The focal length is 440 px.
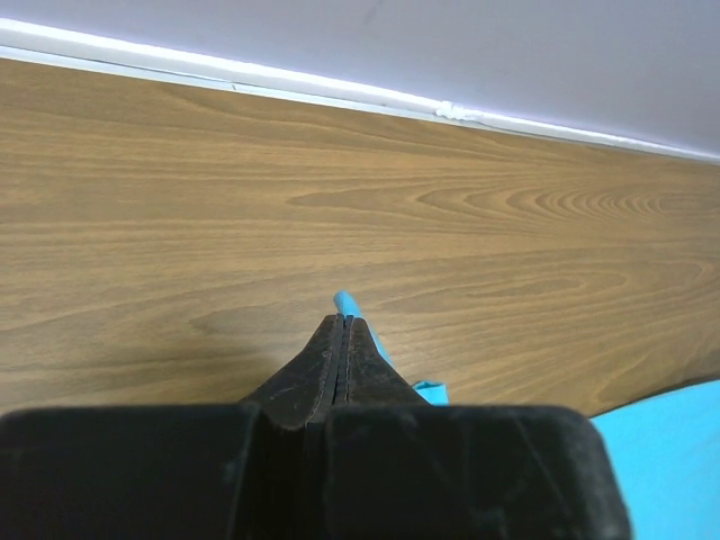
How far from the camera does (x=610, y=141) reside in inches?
18.38

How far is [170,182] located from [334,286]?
109mm

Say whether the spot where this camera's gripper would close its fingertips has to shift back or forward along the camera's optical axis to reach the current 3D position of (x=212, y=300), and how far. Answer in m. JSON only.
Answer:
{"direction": "forward", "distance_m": 0.084}

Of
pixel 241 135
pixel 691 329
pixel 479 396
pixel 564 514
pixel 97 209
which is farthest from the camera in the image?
pixel 691 329

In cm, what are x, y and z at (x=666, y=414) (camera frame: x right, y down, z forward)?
(27.8, 12.7, 39.9)

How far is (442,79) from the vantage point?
0.338m

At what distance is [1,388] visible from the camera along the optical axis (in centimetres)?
18.4

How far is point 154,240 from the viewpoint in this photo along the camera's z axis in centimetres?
22.7

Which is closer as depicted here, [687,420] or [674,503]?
[674,503]

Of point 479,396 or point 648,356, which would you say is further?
point 648,356

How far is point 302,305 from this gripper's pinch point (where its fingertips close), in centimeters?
11.1

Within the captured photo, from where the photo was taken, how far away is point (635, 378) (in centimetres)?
38.9

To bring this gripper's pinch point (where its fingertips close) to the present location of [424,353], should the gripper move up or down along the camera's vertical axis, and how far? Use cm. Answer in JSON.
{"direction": "down", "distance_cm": 3.5}

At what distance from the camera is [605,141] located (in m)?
0.462

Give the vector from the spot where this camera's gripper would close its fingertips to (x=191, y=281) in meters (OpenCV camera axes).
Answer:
(-0.084, -0.013, 0.081)

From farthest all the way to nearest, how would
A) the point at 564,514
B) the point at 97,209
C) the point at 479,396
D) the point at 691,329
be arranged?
the point at 691,329 → the point at 479,396 → the point at 97,209 → the point at 564,514

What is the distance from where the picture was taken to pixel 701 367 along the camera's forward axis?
17.54 inches

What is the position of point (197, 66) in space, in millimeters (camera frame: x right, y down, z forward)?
(-100, -126, 262)

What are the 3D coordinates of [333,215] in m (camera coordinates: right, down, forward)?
(-0.019, -0.039, 0.281)

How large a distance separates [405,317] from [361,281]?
0.126 feet

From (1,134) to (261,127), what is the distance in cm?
12.9

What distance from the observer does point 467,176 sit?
13.63 inches

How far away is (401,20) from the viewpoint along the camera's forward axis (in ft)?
0.904

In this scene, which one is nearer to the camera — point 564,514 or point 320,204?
point 564,514

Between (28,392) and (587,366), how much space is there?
37.5cm

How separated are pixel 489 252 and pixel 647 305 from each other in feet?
0.670

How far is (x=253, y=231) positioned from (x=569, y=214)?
0.291m
